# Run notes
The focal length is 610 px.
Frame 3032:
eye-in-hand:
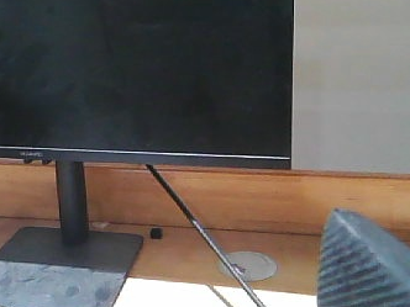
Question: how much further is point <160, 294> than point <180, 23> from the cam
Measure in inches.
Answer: 4.1

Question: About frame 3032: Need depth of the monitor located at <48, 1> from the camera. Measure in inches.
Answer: 23.5

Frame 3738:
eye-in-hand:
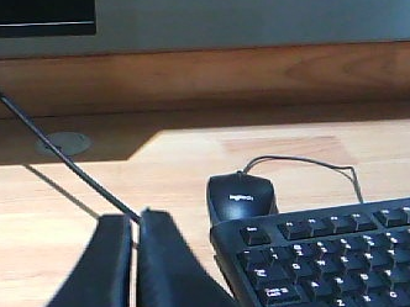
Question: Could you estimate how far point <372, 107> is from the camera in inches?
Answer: 33.2

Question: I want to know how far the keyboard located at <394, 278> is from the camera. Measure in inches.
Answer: 18.6

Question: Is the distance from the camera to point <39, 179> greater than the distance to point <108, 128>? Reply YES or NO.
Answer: NO

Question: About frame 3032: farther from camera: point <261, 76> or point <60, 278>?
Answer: point <60, 278>

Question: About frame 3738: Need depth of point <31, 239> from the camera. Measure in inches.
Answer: 21.2

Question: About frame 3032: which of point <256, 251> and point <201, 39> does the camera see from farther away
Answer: point <256, 251>

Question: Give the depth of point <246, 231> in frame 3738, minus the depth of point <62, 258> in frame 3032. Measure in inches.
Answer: -9.6

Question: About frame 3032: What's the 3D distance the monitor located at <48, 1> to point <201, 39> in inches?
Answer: 6.4

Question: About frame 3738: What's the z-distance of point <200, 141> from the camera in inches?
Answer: 29.0

